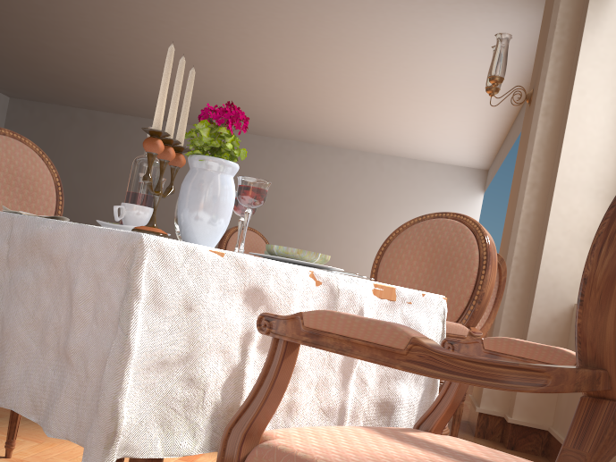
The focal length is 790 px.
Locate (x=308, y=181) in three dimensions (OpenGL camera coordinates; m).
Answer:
(-0.01, 1.18, -19.23)

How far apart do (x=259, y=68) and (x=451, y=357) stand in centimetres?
1268

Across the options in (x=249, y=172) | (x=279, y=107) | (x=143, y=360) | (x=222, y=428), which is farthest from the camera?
(x=249, y=172)

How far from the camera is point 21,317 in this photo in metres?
1.21

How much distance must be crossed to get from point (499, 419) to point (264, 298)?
11.1 feet

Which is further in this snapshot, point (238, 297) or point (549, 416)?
point (549, 416)

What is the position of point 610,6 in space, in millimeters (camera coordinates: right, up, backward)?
(1547, 1147, -4214)

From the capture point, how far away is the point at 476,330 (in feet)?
6.89

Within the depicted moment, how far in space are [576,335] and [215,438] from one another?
564mm

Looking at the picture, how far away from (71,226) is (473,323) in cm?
129

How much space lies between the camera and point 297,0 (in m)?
9.77

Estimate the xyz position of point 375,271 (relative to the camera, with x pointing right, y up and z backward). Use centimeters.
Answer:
(20, -12, -236)

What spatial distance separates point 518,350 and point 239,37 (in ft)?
35.7

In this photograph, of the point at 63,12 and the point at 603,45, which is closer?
the point at 603,45

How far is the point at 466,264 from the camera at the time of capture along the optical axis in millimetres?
2167

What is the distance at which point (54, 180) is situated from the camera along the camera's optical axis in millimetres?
2316

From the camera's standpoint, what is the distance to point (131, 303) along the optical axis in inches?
40.9

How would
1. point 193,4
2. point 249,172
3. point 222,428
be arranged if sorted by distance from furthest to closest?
point 249,172 > point 193,4 > point 222,428

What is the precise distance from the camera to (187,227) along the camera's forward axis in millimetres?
1508

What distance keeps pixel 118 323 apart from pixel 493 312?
263 centimetres

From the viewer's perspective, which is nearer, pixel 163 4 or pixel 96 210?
pixel 163 4

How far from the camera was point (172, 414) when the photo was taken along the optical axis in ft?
3.63

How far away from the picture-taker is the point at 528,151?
440 centimetres
